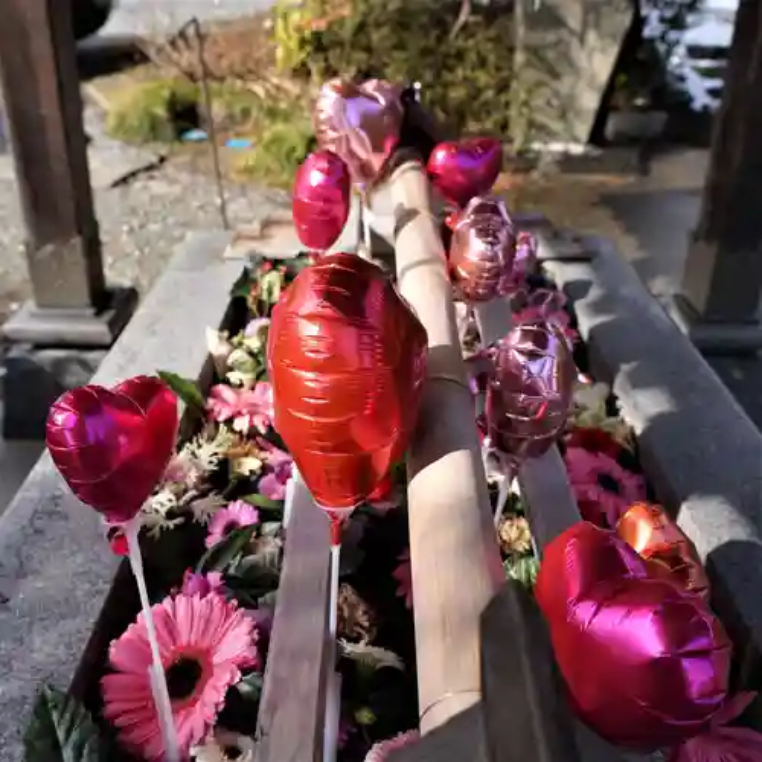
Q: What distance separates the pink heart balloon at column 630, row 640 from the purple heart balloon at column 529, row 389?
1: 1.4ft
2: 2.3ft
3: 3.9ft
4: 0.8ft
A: 1
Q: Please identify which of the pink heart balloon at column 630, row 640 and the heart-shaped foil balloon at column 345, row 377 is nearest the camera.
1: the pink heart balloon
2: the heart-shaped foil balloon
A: 1
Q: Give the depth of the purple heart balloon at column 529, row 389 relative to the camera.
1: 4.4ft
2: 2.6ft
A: 1
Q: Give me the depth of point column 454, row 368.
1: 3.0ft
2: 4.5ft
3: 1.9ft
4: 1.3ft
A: 2
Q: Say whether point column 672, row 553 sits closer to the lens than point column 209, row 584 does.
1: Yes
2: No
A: 1
